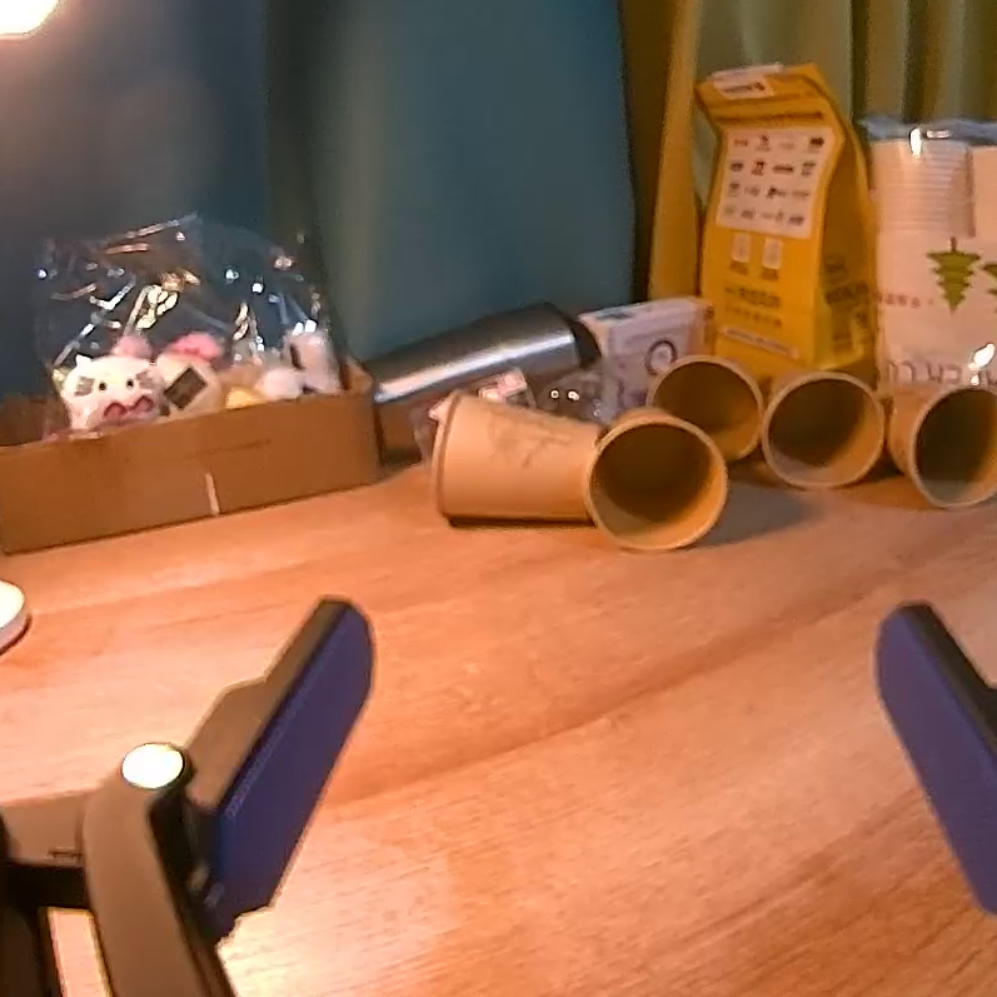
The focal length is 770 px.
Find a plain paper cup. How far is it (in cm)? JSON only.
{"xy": [656, 489], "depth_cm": 41.1}
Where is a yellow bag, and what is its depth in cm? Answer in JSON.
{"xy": [787, 252], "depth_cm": 53.5}
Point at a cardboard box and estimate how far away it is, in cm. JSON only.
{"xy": [58, 489], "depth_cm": 35.8}
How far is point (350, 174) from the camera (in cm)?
48.7
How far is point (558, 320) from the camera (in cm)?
54.9
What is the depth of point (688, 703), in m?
0.270
